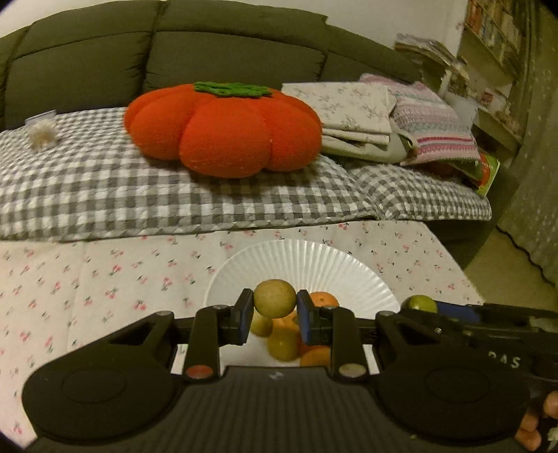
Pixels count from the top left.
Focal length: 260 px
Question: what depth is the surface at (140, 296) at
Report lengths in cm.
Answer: about 26 centimetres

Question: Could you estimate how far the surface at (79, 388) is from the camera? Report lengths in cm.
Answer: about 4 centimetres

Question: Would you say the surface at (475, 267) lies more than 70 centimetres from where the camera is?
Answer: yes

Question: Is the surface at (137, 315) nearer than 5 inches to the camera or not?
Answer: no

